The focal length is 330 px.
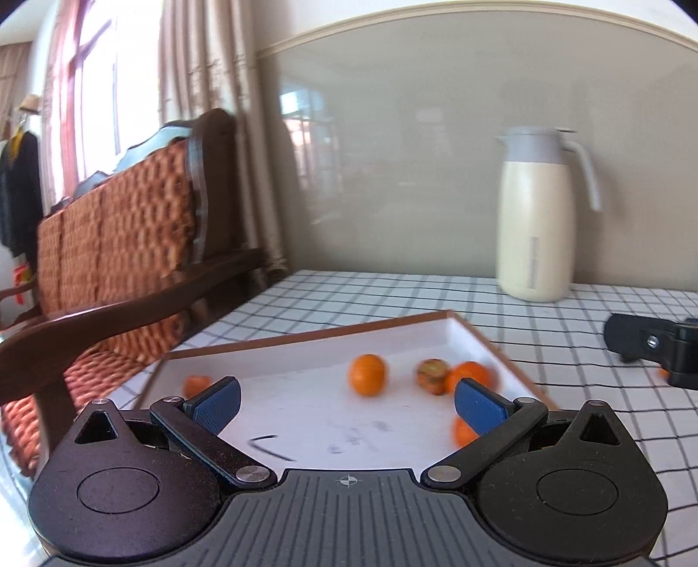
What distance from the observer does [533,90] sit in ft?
1.429

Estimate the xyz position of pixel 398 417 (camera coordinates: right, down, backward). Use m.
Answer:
(0.044, 0.103, -0.272)

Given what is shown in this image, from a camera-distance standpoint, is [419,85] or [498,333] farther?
[419,85]

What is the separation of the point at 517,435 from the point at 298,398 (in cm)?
26.1

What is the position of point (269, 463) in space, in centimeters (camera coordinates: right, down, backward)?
(-6.3, 13.0, -23.1)

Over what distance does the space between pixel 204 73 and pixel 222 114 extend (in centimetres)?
16.3

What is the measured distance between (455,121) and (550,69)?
23.3cm

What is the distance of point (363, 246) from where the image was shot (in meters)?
0.696

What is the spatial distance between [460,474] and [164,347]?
0.754 m

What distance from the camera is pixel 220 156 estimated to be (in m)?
0.620

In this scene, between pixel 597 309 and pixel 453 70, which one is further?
pixel 453 70

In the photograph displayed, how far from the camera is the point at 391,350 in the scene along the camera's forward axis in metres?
0.359

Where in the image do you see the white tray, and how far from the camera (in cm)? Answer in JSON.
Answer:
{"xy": [480, 338], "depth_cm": 30.6}

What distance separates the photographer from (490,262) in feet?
1.946

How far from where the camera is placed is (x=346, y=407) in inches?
11.48

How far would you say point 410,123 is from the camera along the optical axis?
560 mm

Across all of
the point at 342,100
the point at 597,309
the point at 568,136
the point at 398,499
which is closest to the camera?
the point at 398,499

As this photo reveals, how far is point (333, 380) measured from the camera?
332 millimetres
